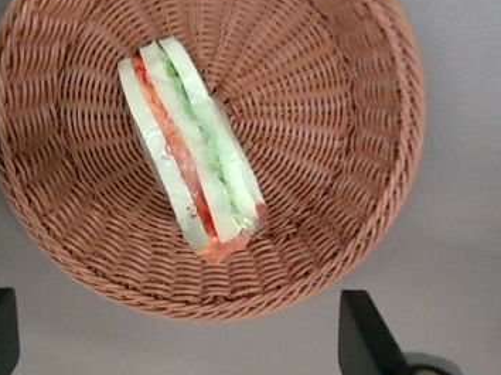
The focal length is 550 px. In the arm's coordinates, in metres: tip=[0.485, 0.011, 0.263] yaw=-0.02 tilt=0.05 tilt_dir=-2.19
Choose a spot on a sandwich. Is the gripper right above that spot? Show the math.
Sandwich: pixel (201, 167)
Spot straight below the gripper: (209, 151)
Gap right in the picture ≈ -0.005 m
Gap up in the picture ≈ -0.008 m
Picture right, in the arm's axes = (cos(yaw), sin(yaw)) = (cos(-0.02), sin(-0.02)) = (1.000, -0.020)
Picture up, in the arm's axes = (-sin(yaw), cos(yaw)) = (0.020, 1.000)
Move = gap right × picture right + gap up × picture up = -0.005 × (1.000, -0.020) + (-0.008) × (0.020, 1.000) = (-0.005, -0.008) m
Goal = tip + move = (0.485, 0.011) + (-0.005, -0.008) = (0.480, 0.003) m
Length of the move = √((-0.005)² + (-0.008)²) = 0.009 m
Lined up (within 0.02 m)? 0.009 < 0.02, so yes
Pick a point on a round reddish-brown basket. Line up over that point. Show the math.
Round reddish-brown basket: pixel (296, 36)
Spot straight below the gripper: (209, 151)
Gap right in the picture ≈ 0.059 m
Gap up in the picture ≈ 0.064 m
Picture right, in the arm's axes = (cos(yaw), sin(yaw)) = (cos(-0.02), sin(-0.02)) = (1.000, -0.020)
Picture up, in the arm's axes = (-sin(yaw), cos(yaw)) = (0.020, 1.000)
Move = gap right × picture right + gap up × picture up = 0.059 × (1.000, -0.020) + 0.064 × (0.020, 1.000) = (0.060, 0.063) m
Goal = tip + move = (0.485, 0.011) + (0.060, 0.063) = (0.545, 0.074) m
Length of the move = √(0.060² + 0.063²) = 0.087 m
Lined up before moving (within 0.02 m)? 0.087 ≥ 0.02, so no
